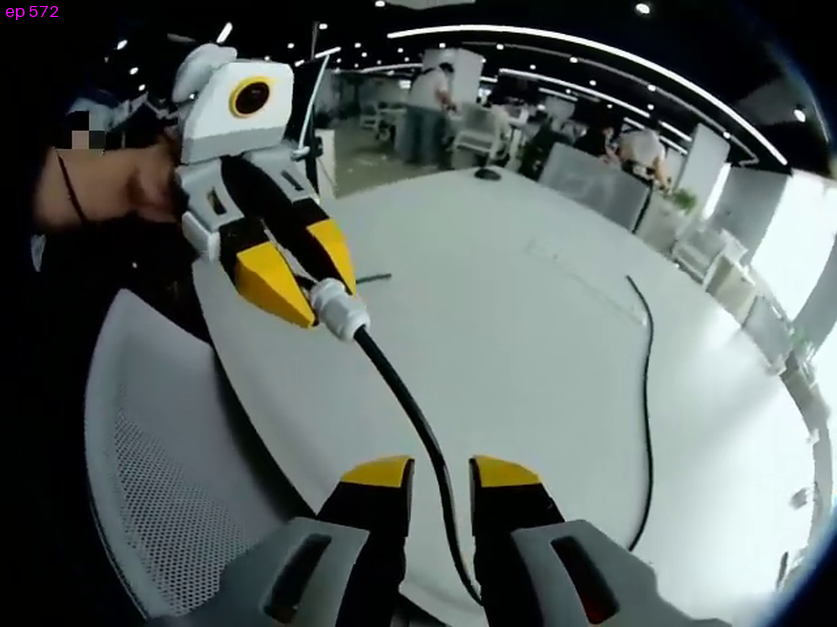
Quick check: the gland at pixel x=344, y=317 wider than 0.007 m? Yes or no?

Yes.

